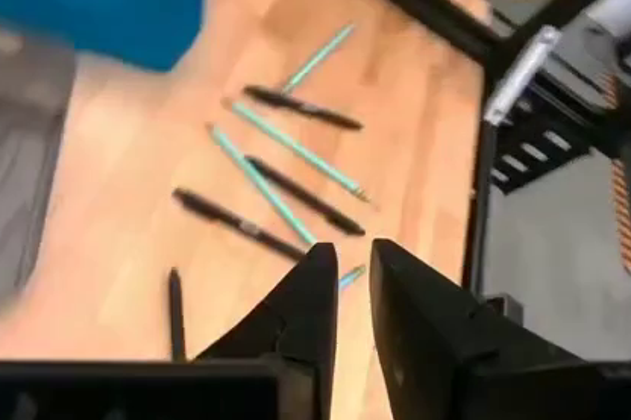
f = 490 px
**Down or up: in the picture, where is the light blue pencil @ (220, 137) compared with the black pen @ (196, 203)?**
up

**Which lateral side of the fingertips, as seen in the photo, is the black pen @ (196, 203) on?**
left

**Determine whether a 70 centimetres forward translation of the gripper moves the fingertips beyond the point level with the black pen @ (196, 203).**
Yep

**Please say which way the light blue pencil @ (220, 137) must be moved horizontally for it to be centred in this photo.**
right

